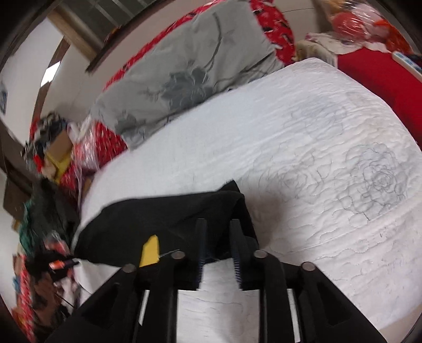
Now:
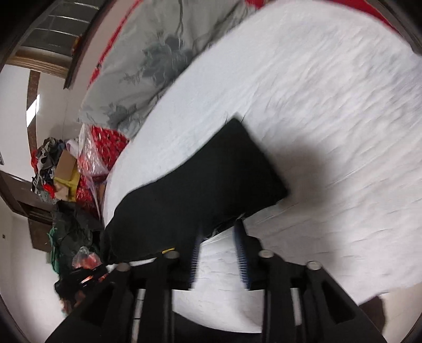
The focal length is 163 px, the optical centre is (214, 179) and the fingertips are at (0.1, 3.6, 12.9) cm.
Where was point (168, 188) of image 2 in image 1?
[160, 210]
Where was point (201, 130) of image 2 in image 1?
[200, 175]
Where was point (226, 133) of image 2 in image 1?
[224, 190]
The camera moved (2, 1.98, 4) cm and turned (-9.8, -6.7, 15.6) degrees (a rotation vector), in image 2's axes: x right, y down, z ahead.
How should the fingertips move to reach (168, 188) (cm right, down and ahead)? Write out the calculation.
In image 1: (160, 210)
Lens distortion: small
Corrected for the turn = (160, 210) rotated by (9.8, 6.7, -15.6) degrees = (187, 192)
Shift in x = 187 − 168 = 19 px
Pixels from centre = 187 − 214 = -27 px
Depth = (focal length × move right − pixels from centre × move ahead) / shift = (163 × 2 − (-27) × 4) / 19 = (326 − (-108)) / 19 = 434 / 19 = 22.8 cm
Right of the camera ≈ -6.7 cm
Down from the camera ≈ 1.2 cm
From the fingertips = (right, down, depth) − fingertips = (-6.7, 1.2, 22.8) − (0.1, 3.6, 12.9) = (-6.8, -2.4, 9.9) cm
Between the fingers? no
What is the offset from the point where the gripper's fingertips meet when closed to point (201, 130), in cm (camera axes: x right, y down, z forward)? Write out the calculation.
In image 1: (200, 175)
Lens distortion: too large to triangulate
Estimated depth ≈ 22.1 cm
Right of the camera ≈ -1.9 cm
Down from the camera ≈ -6.9 cm
From the fingertips = (right, down, depth) − fingertips = (-1.9, -6.9, 22.1) − (0.1, 3.6, 12.9) = (-2.0, -10.5, 9.2) cm
Between the fingers? no
